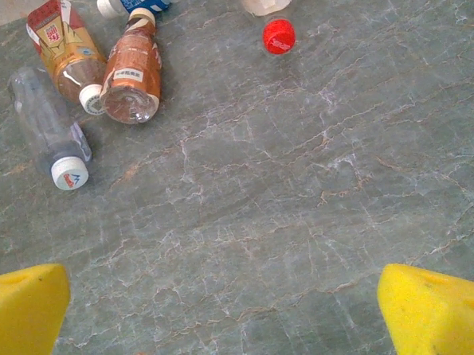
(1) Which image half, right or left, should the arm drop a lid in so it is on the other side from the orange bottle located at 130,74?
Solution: right
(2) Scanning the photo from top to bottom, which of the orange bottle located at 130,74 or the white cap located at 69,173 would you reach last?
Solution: the white cap
